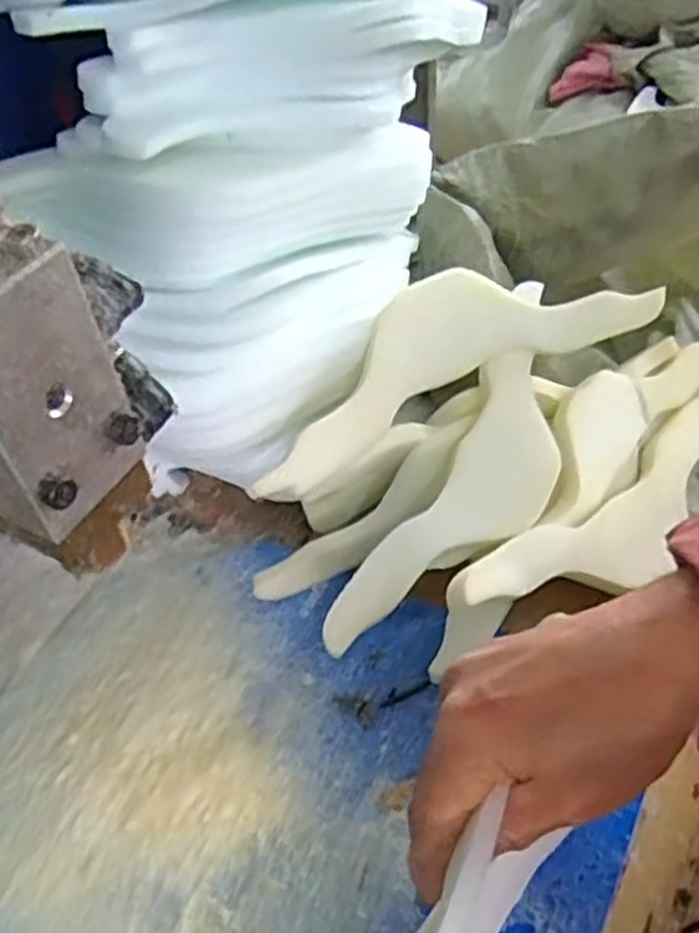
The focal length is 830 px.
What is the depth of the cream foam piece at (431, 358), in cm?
46.6
